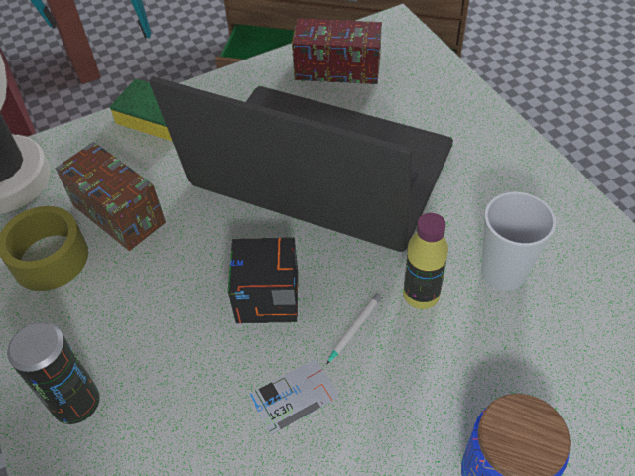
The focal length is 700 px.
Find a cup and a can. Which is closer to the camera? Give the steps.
Cup: at (517, 226), depth ≈ 83.2 cm
Can: at (54, 372), depth ≈ 67.0 cm
Depths: 67.0 < 83.2
Closer: can
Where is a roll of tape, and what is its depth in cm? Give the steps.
Pixel: (38, 230)
Endpoints: (24, 211), (61, 285)
Apparent span = √((61 − 24)² + (285 − 211)²) = 83 px
Physical span ≈ 10.7 cm
Depth = focal length × physical span / apparent span = 700 × 10.7 / 83 = 90.2 cm
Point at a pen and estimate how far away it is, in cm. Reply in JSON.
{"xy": [354, 326], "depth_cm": 80.9}
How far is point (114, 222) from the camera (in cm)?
86.0
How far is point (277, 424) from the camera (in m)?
0.749
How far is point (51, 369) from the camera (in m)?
0.665
